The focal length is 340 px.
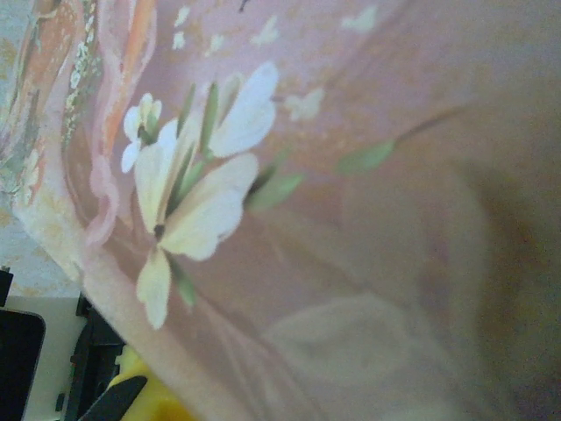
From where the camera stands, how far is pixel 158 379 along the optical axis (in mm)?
62

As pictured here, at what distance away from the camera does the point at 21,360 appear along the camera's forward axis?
12.2cm

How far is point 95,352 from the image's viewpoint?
0.14 meters

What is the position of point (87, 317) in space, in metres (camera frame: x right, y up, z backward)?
(-0.087, -0.049, -0.151)

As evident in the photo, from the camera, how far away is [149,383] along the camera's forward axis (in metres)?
0.06

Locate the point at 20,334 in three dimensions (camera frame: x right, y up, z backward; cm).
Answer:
(-9.5, -4.6, -12.3)

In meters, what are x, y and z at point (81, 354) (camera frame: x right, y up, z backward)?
(-0.084, -0.061, -0.140)

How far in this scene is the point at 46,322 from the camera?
0.450 feet

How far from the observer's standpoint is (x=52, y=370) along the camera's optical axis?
0.450 ft

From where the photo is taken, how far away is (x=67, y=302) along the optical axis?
0.487 ft

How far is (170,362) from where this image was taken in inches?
2.58

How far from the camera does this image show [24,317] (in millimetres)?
125
